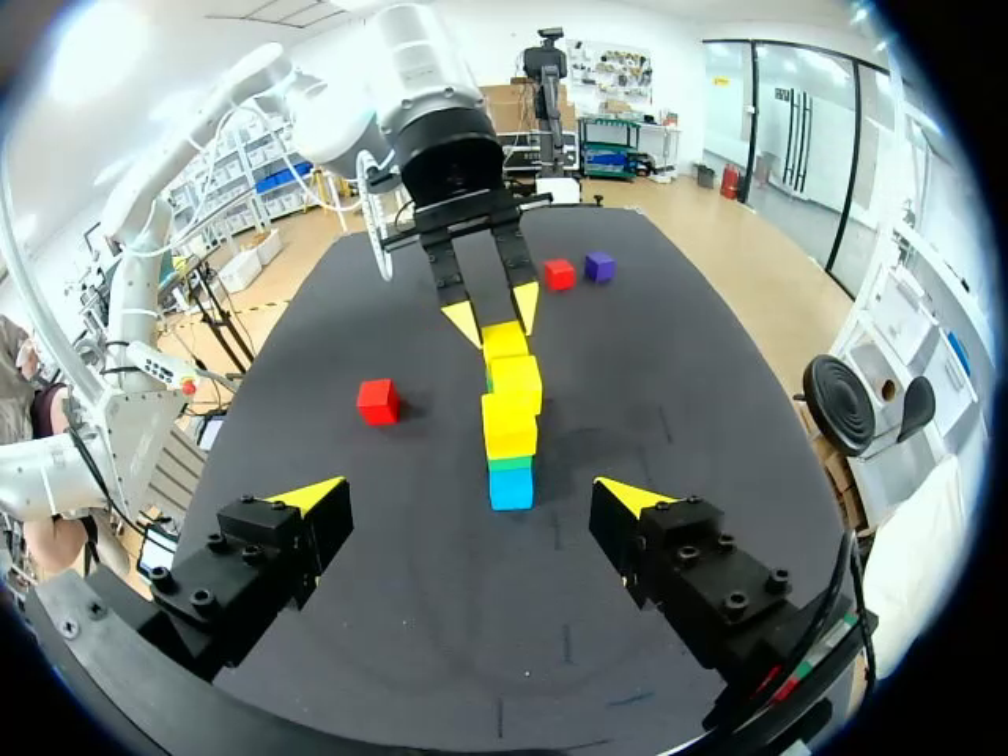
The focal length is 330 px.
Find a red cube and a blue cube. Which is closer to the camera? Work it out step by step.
Red cube: at (375, 400), depth ≈ 28.8 cm
Blue cube: at (509, 484), depth ≈ 22.1 cm
Depths: 22.1 < 28.8
Closer to the camera: blue cube
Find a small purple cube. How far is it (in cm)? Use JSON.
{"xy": [600, 266], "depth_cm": 41.8}
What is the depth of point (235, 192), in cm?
331.8
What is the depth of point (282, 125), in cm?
281.1
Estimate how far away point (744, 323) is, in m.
1.457
